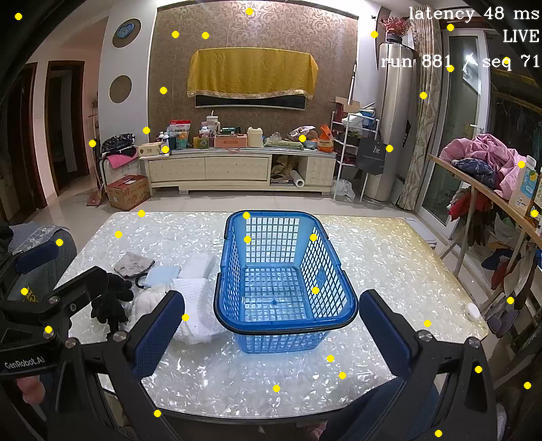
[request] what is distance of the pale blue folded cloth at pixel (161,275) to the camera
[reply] approx. 39.3 centimeters
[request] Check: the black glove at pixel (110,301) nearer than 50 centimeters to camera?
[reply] yes
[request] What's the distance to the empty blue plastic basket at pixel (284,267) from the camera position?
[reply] approx. 44.0 centimeters
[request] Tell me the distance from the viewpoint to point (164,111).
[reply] approx. 156.8 centimeters
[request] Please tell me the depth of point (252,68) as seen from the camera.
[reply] approx. 141.4 centimeters
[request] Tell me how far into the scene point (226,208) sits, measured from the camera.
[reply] approx. 155.9 centimeters
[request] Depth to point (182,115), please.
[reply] approx. 161.7 centimeters
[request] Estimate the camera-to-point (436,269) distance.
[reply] approx. 46.6 centimeters
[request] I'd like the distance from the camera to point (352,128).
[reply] approx. 150.0 centimeters
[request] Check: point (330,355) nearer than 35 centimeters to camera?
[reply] yes
